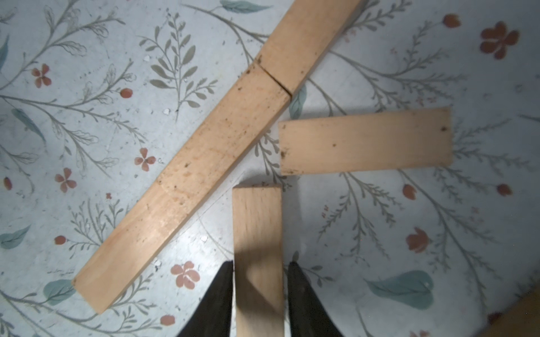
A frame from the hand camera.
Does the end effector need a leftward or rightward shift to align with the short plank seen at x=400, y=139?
Right
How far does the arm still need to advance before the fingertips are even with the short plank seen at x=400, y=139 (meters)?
Approximately 0.019 meters
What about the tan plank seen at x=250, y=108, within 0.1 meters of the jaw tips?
Yes
